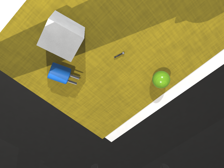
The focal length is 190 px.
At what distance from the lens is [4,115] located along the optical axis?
1485mm

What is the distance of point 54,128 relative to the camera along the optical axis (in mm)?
1606

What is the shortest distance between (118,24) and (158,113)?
1.415 metres

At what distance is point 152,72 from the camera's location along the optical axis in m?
0.383

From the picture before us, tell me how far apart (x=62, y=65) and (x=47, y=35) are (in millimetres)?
90

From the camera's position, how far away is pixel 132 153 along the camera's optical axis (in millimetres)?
1875

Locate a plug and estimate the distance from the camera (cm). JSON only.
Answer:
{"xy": [60, 74], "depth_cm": 33.3}

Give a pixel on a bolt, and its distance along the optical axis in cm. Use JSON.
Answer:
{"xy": [119, 54], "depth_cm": 35.2}

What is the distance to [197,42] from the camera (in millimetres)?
360

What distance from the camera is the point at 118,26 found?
0.329 m

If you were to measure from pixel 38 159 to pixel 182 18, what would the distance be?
186.3 cm

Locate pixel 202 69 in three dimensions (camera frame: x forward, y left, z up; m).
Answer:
(0.395, -0.189, 0.030)

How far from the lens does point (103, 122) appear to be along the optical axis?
439 millimetres

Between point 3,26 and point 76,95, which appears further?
point 76,95

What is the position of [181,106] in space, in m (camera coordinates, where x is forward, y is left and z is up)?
(1.623, -0.593, -0.191)

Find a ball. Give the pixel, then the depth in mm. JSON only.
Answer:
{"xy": [161, 79], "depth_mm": 357}

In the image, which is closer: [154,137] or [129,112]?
[129,112]

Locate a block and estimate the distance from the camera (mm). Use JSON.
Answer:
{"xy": [61, 36], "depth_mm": 267}

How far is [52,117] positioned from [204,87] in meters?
1.263

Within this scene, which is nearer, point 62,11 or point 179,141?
point 62,11

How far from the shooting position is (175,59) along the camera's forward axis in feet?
1.225
